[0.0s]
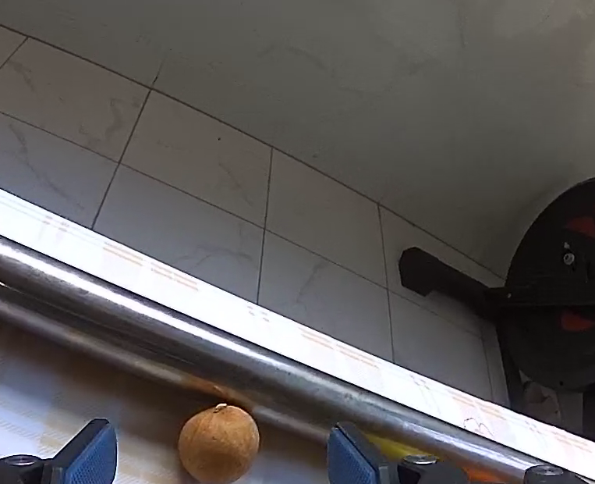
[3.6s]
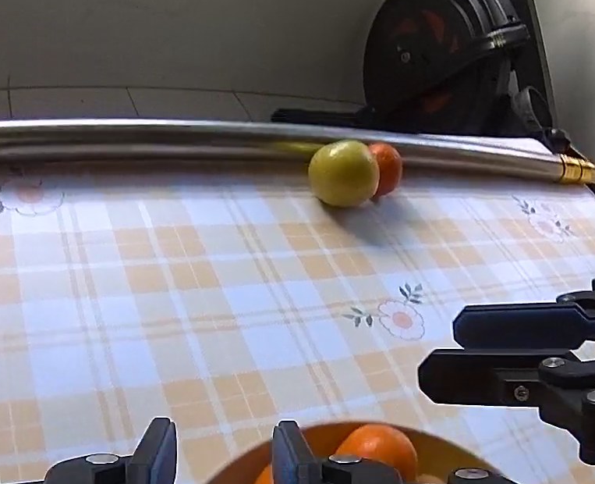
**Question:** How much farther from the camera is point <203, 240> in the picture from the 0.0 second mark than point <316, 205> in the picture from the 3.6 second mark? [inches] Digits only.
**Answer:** 24.2

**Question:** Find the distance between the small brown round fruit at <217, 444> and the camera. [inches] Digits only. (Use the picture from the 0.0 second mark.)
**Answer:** 7.1

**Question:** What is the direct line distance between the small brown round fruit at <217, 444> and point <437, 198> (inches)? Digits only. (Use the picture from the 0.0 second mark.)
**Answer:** 49.8

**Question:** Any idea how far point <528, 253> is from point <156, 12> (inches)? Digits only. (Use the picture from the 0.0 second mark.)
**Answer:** 36.8

